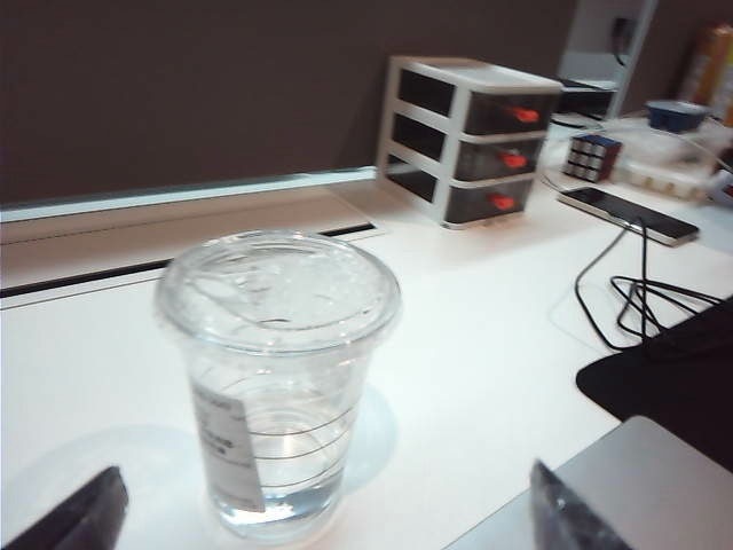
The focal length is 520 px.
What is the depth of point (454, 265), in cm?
51.1
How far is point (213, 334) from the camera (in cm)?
17.6
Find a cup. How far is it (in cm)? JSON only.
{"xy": [275, 371], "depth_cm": 18.1}
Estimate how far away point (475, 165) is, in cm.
55.8
